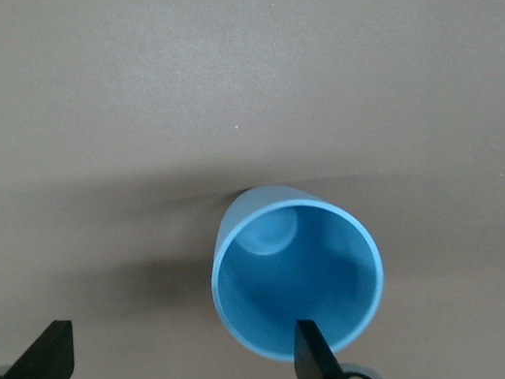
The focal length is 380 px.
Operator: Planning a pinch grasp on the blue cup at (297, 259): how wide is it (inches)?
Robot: Around 3.2 inches, I'd say.
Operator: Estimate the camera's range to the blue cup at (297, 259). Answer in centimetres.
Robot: Its depth is about 26.1 centimetres.
